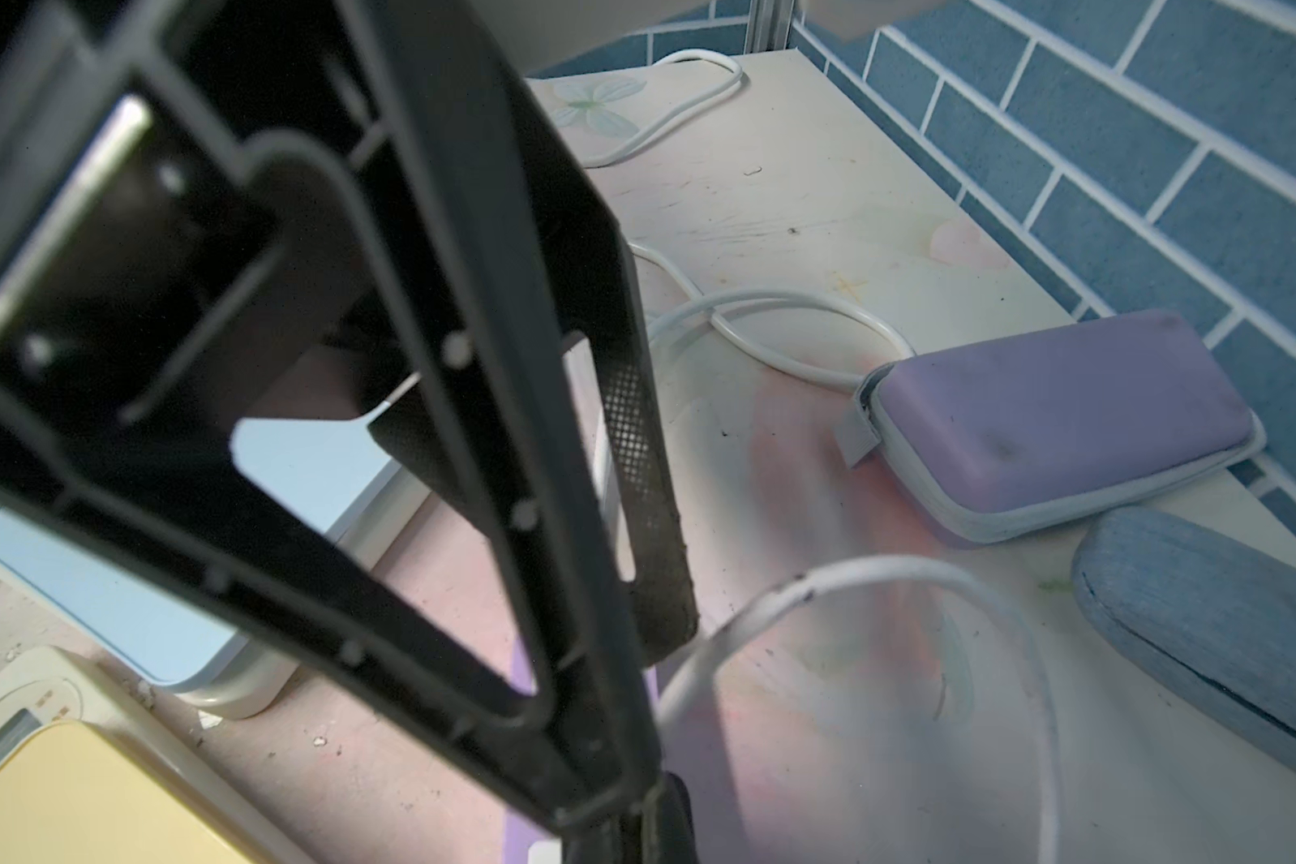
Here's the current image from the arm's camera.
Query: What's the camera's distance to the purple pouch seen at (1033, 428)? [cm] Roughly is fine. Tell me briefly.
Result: The purple pouch seen at (1033, 428) lies at roughly 22 centimetres from the camera.
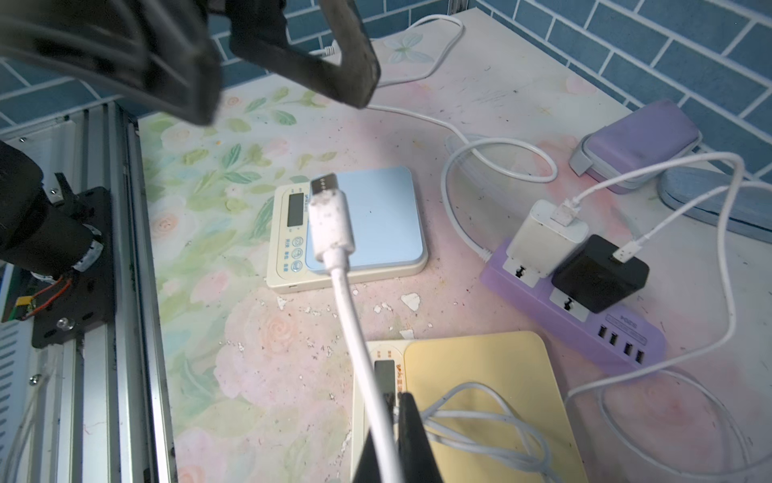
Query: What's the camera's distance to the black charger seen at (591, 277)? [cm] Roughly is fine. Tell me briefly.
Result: The black charger seen at (591, 277) lies at roughly 23 centimetres from the camera.
